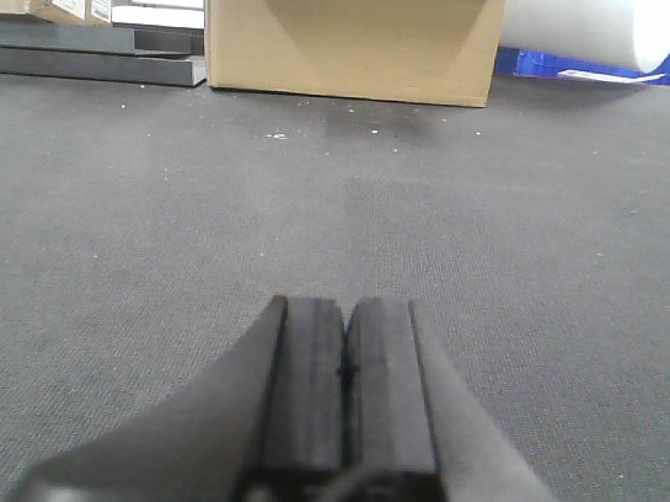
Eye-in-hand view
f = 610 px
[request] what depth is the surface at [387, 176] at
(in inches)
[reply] That's 24.6 inches.
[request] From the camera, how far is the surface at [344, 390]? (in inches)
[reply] About 3.6 inches from the camera.
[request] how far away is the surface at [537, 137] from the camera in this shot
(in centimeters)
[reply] It's 81.1 centimeters away.
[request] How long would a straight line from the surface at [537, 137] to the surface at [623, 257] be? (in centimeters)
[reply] Straight line: 36.1 centimeters.
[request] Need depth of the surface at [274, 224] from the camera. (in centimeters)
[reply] The depth is 49.8 centimeters.
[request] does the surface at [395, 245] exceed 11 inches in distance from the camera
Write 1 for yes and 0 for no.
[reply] 1
